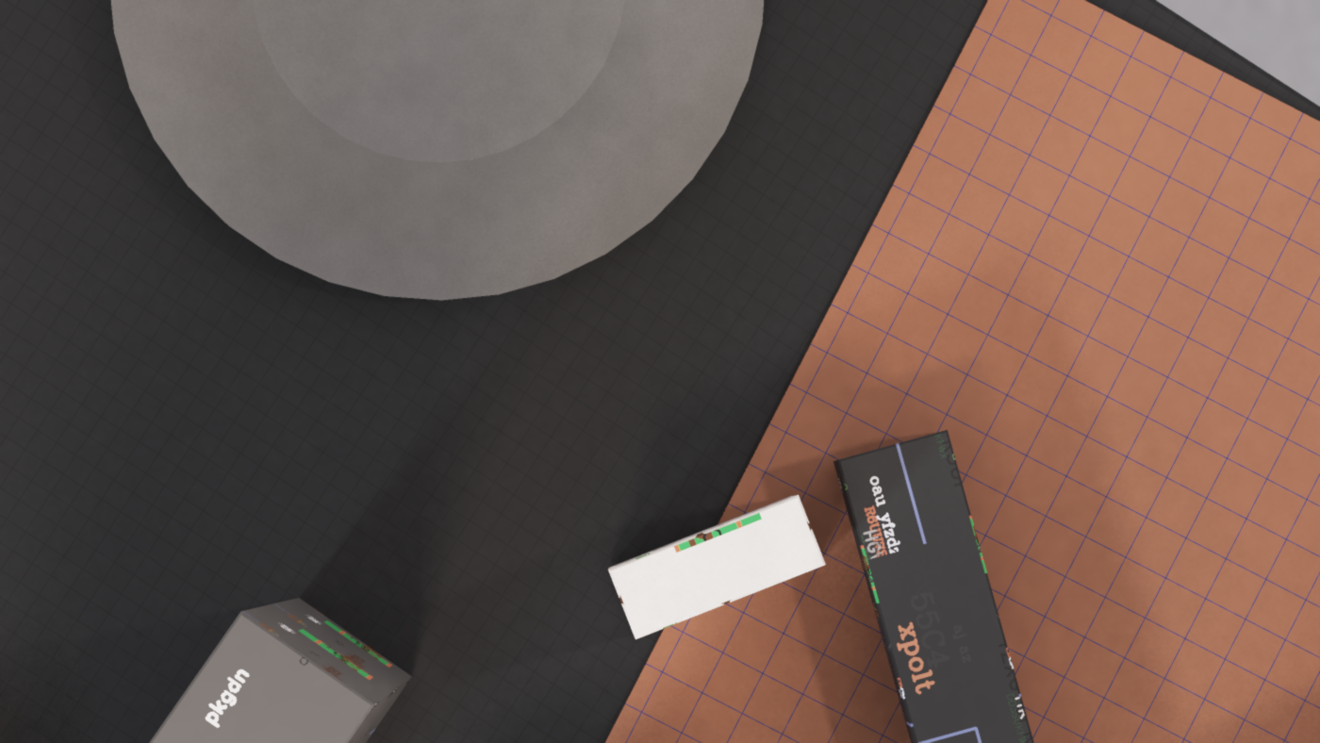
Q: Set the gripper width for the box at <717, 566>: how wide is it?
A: 0.1 feet
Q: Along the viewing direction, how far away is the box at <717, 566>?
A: 5.9 feet
